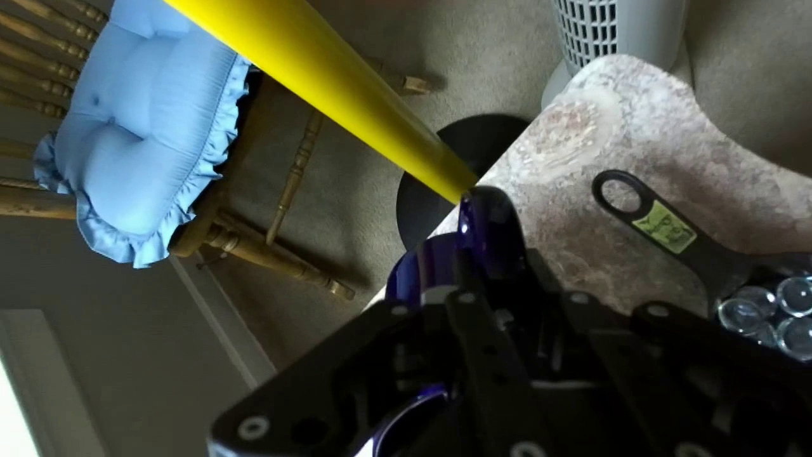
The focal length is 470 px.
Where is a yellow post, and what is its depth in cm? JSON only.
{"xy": [275, 30], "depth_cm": 32.3}
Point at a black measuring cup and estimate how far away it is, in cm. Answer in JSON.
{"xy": [728, 270], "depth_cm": 22.2}
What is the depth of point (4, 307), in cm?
70.0
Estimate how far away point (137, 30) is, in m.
0.74
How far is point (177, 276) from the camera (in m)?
1.08
